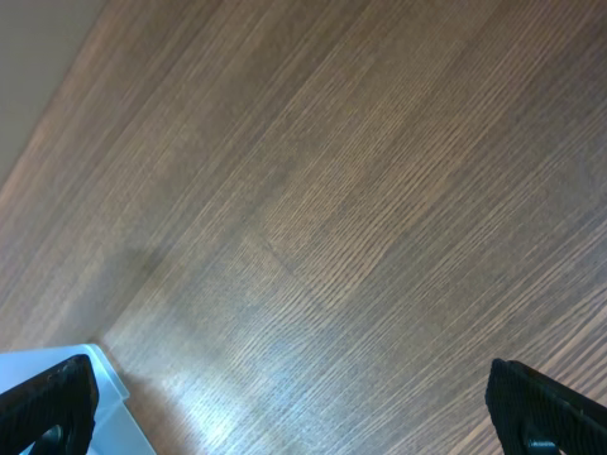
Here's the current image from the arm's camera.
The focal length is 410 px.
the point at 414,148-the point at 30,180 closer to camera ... point at 414,148
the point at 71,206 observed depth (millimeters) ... 421
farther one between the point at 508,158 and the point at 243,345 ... point at 243,345
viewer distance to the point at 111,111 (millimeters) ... 408
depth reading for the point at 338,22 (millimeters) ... 324
